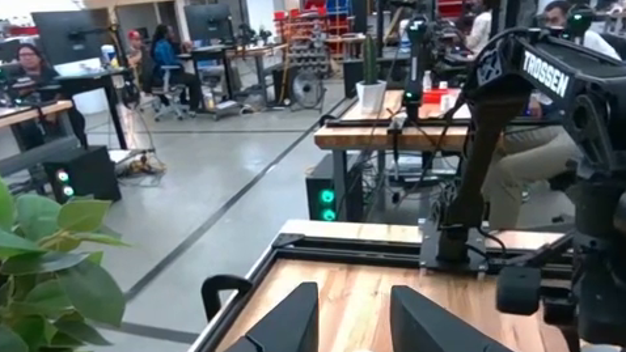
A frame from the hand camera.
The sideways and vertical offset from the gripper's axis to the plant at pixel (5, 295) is 0.16 m to the left and 0.04 m down.
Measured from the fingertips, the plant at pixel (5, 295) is 0.19 m away.
